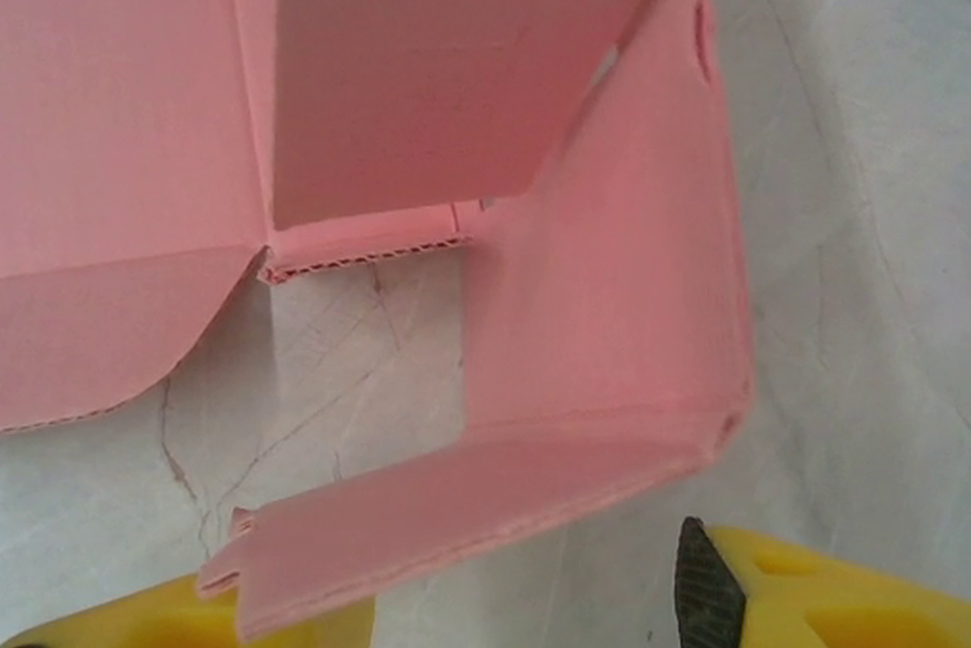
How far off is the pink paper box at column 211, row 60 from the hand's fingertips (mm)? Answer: 128 mm
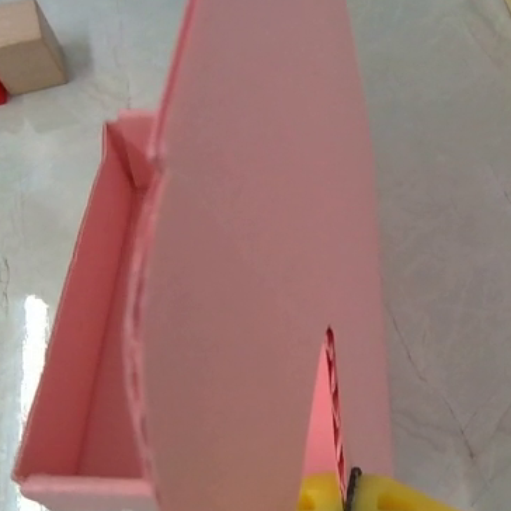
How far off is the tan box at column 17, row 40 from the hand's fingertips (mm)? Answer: 282 mm
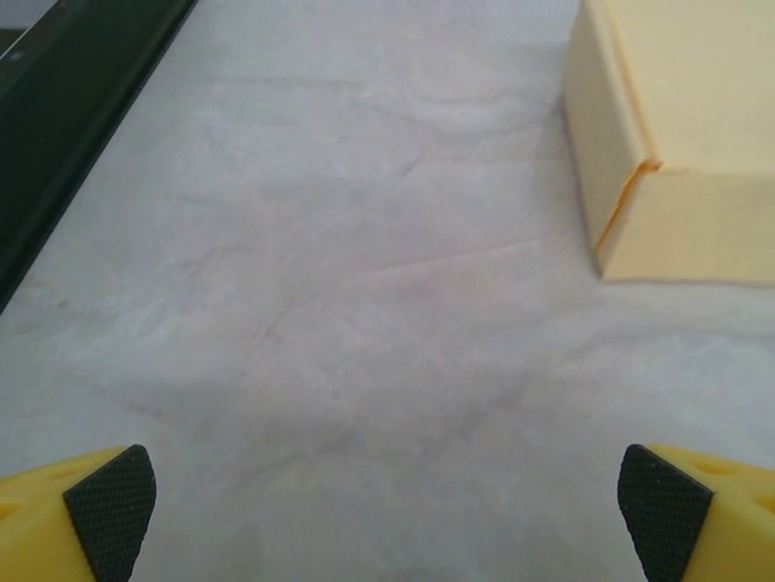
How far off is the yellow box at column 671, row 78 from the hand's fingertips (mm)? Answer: 152 mm
